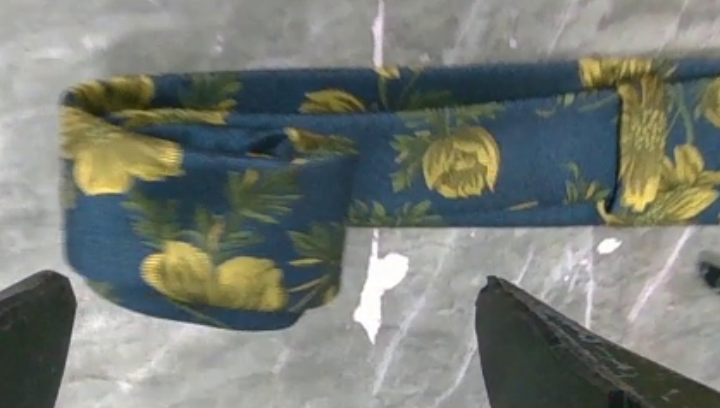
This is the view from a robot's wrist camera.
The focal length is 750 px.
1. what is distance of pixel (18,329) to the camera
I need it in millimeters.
Approximately 116 mm.
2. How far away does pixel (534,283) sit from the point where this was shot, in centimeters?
Approximately 26.9 cm.
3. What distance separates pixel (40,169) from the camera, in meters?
Approximately 0.221 m.
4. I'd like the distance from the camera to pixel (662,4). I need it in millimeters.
Approximately 246 mm.
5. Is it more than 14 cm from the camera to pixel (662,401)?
No.
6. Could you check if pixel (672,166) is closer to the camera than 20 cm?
No.
